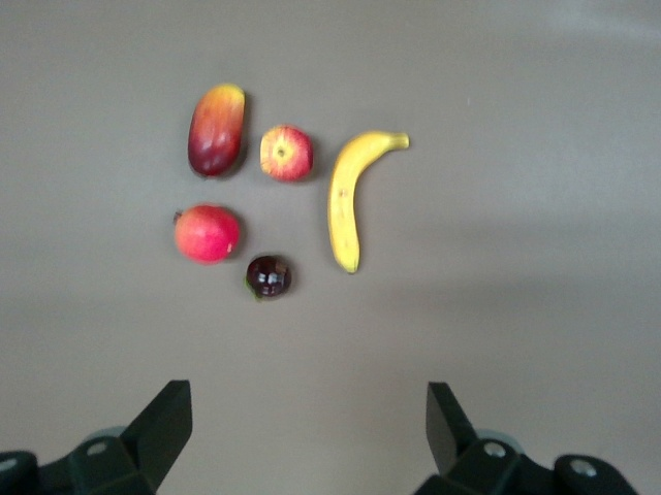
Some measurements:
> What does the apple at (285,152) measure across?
Approx. 63 millimetres
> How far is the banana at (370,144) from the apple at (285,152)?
Approx. 108 millimetres
